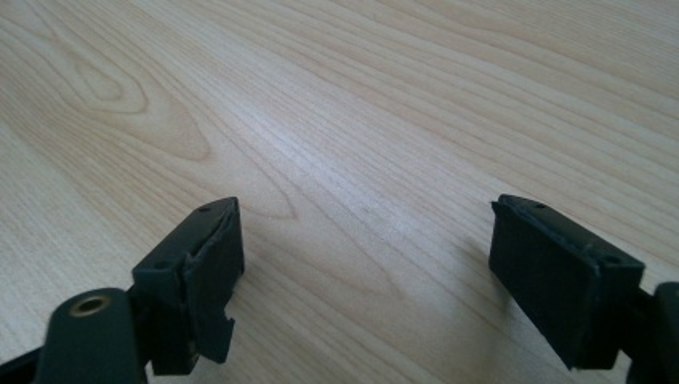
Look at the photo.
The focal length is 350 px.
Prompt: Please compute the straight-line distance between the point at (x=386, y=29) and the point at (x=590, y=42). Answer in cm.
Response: 9.1

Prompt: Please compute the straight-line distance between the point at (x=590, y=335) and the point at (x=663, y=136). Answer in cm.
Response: 11.4

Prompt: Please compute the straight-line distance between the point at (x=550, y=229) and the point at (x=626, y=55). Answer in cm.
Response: 13.3

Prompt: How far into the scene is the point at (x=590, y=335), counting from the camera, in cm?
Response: 6.1

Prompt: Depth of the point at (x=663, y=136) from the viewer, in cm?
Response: 13.0

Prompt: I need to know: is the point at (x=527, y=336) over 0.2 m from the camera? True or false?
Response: False.

